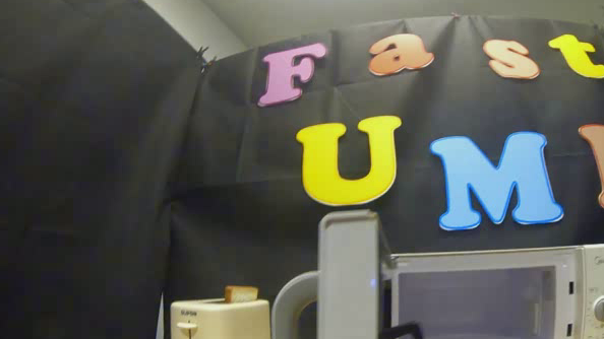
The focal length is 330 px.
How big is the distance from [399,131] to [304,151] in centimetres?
28.9

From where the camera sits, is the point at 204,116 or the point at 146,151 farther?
the point at 204,116

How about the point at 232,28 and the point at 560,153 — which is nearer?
the point at 560,153

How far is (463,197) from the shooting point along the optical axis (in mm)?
779

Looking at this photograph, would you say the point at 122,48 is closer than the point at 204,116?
Yes

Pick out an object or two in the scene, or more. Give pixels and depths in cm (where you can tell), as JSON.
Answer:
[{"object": "curved grey handle", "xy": [289, 310]}, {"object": "white microwave", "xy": [590, 310], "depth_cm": 30.2}]

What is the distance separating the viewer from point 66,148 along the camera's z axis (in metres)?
0.726

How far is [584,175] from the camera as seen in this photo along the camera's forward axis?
26.40 inches

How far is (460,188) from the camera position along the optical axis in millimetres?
794

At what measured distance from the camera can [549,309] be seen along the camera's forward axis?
1.185 ft

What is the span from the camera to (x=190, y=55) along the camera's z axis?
4.336 ft

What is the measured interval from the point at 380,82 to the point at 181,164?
0.744 m

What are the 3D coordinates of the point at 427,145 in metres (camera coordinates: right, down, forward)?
(0.344, -0.090, 0.889)

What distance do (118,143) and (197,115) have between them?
1.286 ft

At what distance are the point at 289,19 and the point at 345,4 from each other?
1.481 feet

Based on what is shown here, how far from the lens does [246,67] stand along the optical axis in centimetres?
132.8

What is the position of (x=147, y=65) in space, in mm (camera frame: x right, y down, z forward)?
(-545, -466, 1066)

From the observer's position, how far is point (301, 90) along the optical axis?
1.163 meters
